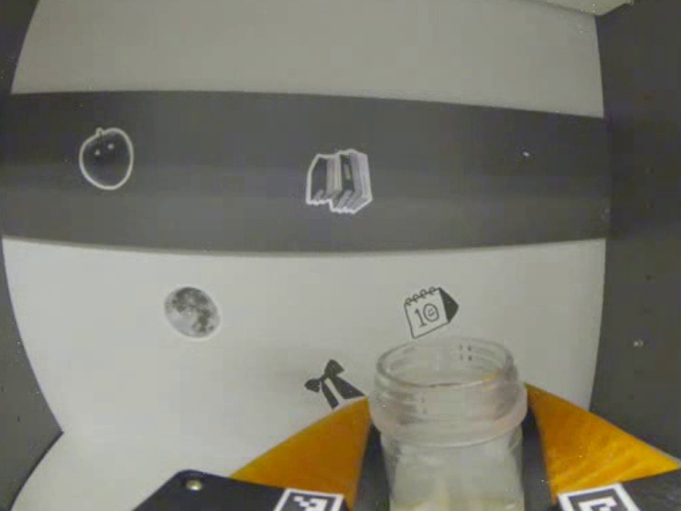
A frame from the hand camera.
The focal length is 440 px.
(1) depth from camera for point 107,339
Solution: 0.291 m
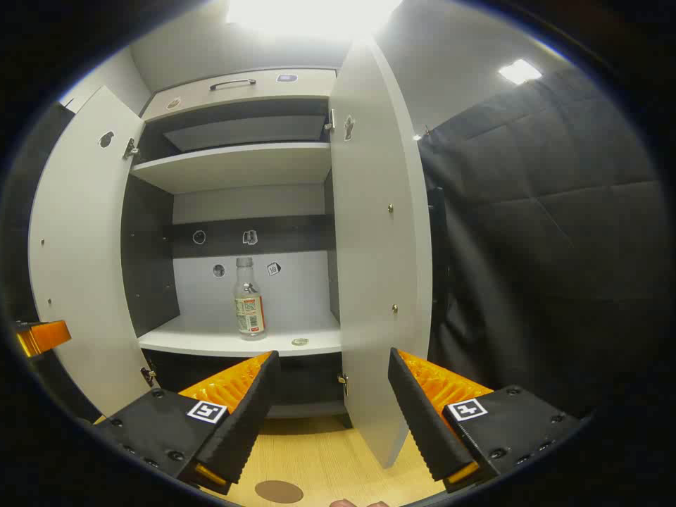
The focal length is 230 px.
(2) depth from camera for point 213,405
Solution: 0.060 m
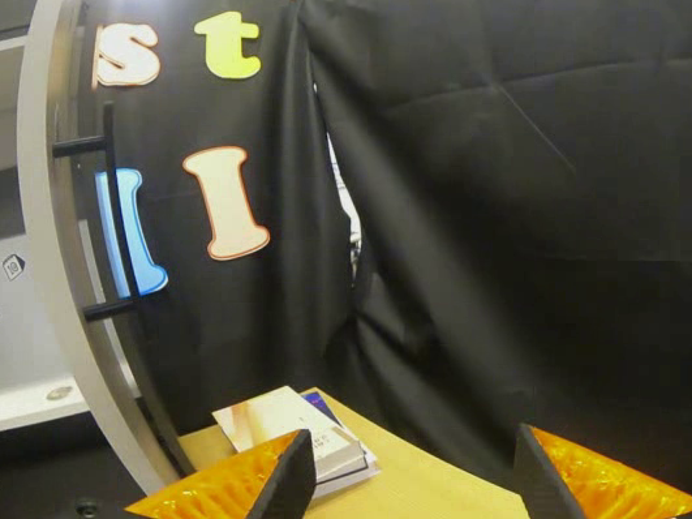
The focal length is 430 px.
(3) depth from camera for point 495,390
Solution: 0.850 m
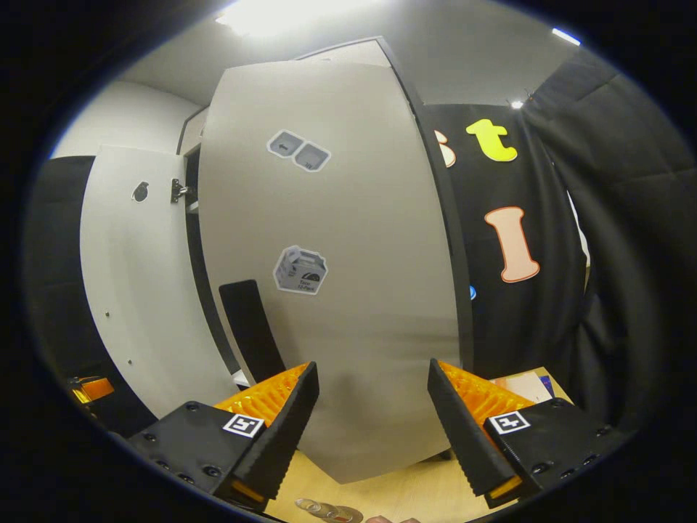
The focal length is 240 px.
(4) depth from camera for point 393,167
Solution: 0.251 m
